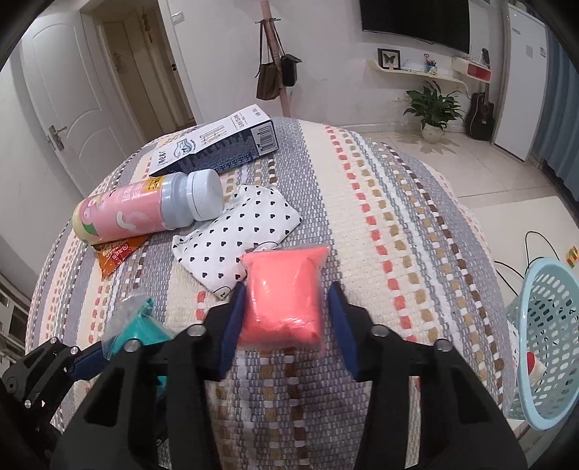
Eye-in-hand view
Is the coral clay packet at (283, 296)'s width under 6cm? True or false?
true
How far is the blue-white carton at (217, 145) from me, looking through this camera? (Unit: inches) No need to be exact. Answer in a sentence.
From the viewpoint of this photo, the blue-white carton at (217, 145) is 8in away.
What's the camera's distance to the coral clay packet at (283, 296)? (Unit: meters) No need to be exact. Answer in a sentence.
From the viewpoint of this photo, the coral clay packet at (283, 296) is 0.11m away.
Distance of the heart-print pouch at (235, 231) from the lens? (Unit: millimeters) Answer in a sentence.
Relative to the camera, the heart-print pouch at (235, 231) sits at a depth of 151mm.
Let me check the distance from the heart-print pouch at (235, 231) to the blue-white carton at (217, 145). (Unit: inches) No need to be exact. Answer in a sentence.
The actual distance between the heart-print pouch at (235, 231) and the blue-white carton at (217, 145) is close to 4in.
